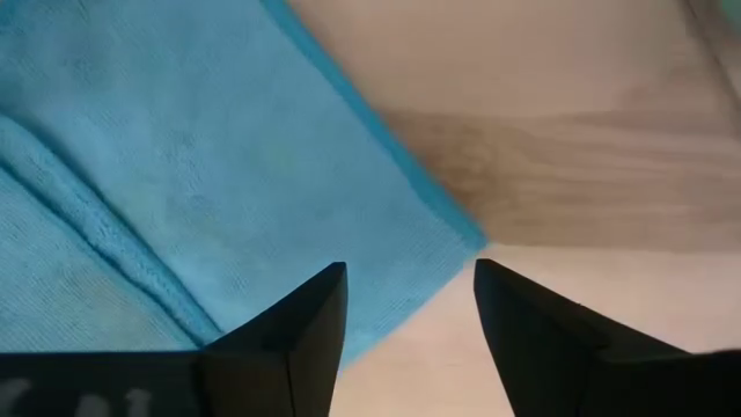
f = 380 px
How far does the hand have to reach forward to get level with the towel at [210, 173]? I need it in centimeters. Approx. 5.5 cm
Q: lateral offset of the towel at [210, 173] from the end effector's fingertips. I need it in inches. Left 3.1 in
